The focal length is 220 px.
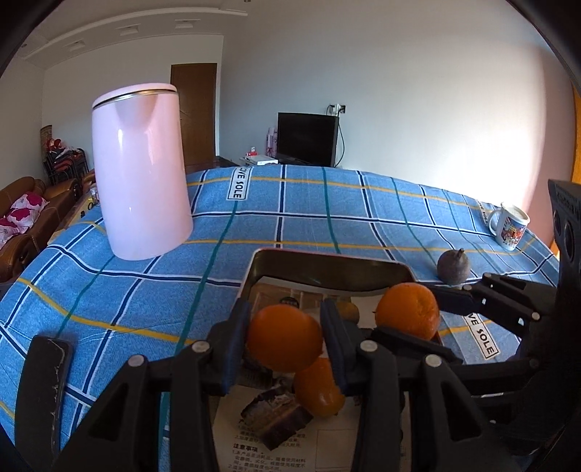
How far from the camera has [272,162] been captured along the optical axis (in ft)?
6.675

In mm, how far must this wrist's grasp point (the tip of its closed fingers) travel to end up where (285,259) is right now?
80

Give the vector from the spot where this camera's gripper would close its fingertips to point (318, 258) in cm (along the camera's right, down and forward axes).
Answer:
(3.1, -2.6, 7.2)

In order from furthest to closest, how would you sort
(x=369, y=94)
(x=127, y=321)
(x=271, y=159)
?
(x=271, y=159) > (x=369, y=94) > (x=127, y=321)

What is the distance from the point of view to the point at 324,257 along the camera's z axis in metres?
0.201

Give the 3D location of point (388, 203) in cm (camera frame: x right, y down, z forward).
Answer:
(20.0, -8.7, 38.7)

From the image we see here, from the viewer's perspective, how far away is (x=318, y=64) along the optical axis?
1.448 metres

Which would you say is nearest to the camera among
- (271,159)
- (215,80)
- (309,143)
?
(309,143)

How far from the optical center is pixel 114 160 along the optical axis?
17.9cm

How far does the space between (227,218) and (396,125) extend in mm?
1381

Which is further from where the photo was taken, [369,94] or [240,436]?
[369,94]

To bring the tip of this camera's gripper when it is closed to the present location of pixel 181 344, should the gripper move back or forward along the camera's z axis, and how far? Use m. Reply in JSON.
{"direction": "forward", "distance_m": 0.024}

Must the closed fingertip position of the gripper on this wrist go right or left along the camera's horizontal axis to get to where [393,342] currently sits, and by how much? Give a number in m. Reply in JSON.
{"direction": "right", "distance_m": 0.063}

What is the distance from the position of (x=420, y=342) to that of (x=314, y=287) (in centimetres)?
13.5

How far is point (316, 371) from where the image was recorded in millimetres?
118

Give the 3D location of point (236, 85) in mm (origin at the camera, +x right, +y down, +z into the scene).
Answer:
(-744, -2563, 2742)

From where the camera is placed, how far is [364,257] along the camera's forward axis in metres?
0.196

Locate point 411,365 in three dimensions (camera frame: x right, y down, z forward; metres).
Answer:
(0.050, 0.046, 0.068)

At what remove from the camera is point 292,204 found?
0.369 m

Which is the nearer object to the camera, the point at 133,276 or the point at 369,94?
the point at 133,276

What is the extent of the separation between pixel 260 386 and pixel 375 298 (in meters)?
0.140

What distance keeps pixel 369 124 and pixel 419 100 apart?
436 mm

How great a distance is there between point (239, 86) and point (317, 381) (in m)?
3.718

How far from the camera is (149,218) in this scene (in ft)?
0.765

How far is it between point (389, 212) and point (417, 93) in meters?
1.213

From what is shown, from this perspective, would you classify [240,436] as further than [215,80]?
No

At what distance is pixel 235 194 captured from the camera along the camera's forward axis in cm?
37.2
